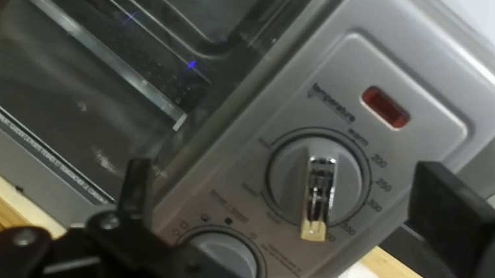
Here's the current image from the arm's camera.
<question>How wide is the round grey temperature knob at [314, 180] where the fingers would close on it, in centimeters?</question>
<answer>3.8 cm</answer>
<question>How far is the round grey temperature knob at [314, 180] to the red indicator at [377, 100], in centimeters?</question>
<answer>3.9 cm</answer>
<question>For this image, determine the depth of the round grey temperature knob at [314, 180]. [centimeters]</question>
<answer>18.3 cm</answer>
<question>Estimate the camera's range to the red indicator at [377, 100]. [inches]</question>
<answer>7.2 in</answer>
